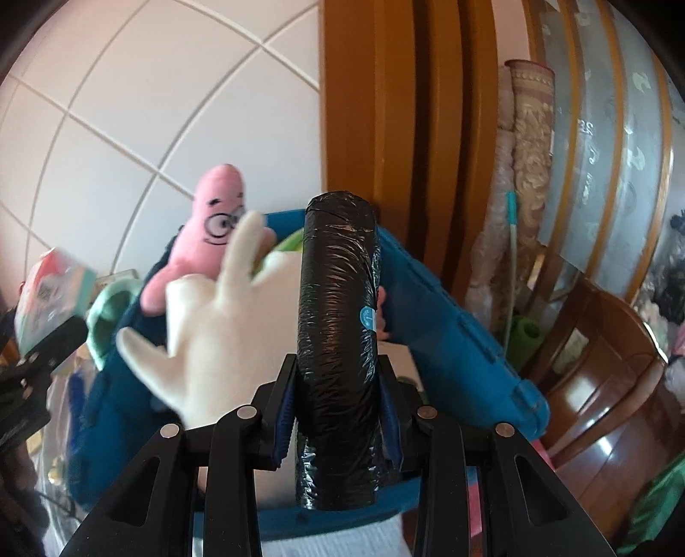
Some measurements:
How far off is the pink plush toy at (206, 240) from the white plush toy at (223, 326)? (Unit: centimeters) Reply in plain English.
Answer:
That's roughly 14.3 cm.
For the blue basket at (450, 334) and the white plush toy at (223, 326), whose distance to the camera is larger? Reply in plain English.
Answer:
The blue basket is the more distant one.
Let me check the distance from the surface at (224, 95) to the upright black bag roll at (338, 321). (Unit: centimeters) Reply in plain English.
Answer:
~67.9 cm
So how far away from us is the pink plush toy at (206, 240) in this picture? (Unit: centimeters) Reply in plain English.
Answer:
Somewhere near 28.8 cm.
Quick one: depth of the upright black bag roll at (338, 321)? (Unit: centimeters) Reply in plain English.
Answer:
Roughly 10.6 cm from the viewpoint.
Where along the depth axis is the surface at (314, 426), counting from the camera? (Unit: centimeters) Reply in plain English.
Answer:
It's 9.3 cm away.
